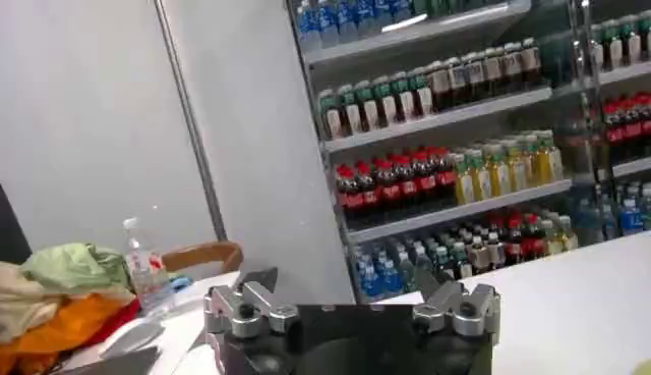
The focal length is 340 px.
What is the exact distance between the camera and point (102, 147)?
70.11 inches

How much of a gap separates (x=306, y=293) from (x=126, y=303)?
121.2 cm

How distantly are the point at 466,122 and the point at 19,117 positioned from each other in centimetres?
228.1

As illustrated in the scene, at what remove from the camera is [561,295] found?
17.68 inches

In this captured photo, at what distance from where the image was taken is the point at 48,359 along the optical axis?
24.73 inches

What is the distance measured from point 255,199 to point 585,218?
1482 mm

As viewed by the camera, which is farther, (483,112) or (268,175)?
(268,175)

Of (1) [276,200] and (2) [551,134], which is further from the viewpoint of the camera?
(1) [276,200]

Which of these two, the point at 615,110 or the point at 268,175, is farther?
the point at 268,175

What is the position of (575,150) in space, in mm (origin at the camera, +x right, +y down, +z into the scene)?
(924, -154, 1237)

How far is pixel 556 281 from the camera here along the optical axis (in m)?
0.483

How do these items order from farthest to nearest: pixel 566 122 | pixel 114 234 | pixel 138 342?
pixel 114 234
pixel 566 122
pixel 138 342

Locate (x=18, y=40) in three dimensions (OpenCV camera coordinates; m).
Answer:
(-1.575, -0.774, 1.714)

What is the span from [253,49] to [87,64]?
0.870 meters

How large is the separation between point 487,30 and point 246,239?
59.87 inches

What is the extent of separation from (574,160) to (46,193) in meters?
2.515

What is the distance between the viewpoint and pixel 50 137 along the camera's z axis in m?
1.769

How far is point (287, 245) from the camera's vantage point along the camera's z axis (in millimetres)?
1848

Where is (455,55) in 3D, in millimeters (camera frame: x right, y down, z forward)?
(599, -633, 1555)

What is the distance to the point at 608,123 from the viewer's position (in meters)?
1.293

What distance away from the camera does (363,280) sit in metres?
1.330

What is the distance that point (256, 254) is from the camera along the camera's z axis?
6.096ft

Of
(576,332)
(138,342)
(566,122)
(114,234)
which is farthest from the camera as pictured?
(114,234)
